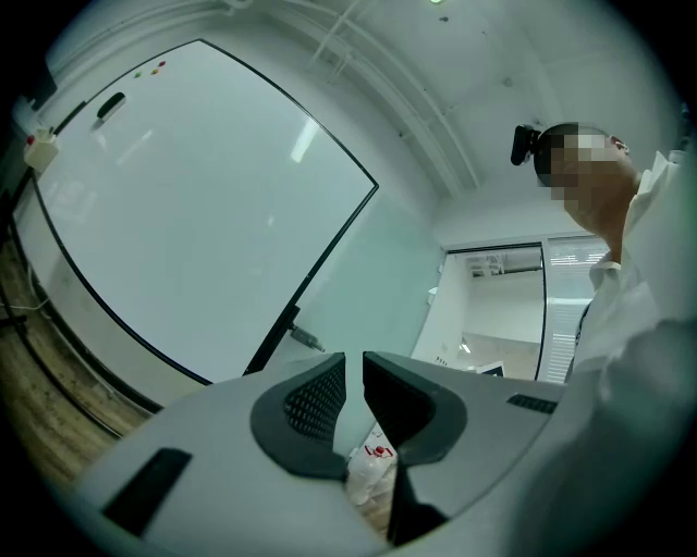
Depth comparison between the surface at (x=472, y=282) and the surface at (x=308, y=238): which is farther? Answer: That's the surface at (x=472, y=282).
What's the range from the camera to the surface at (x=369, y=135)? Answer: Approximately 140 cm.
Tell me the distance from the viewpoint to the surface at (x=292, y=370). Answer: It's 8 cm away.
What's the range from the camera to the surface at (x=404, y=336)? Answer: The depth is 120 cm.
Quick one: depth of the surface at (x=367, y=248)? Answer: Roughly 117 cm from the viewpoint.
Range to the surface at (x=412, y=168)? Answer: Estimated at 172 cm.
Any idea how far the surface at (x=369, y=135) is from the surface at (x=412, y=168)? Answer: Best guess: 65 cm.
